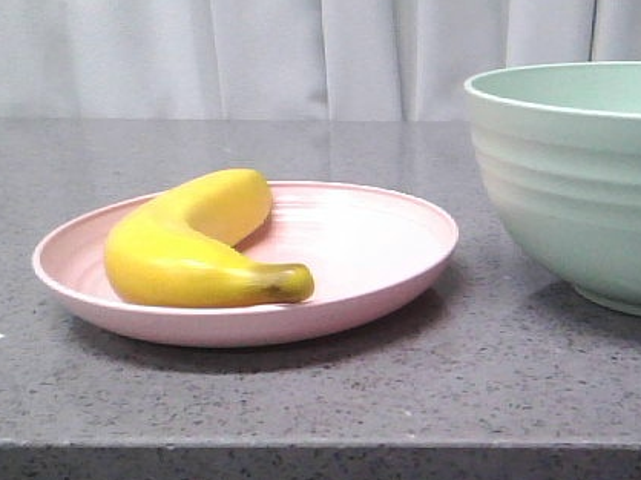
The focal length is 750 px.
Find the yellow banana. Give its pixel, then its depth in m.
(180, 249), 0.285 m
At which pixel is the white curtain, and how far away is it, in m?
(16, 40), 0.805 m
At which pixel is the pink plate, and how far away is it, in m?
(370, 246), 0.429 m
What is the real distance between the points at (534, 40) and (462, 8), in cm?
8.4
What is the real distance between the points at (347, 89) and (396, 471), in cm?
64.8
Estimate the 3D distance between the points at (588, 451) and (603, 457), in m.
0.006
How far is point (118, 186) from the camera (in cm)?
87.4
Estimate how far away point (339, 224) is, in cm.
44.9
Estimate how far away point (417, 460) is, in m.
0.254
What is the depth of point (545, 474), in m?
0.255
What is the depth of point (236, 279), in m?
0.281
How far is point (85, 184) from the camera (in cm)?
87.3
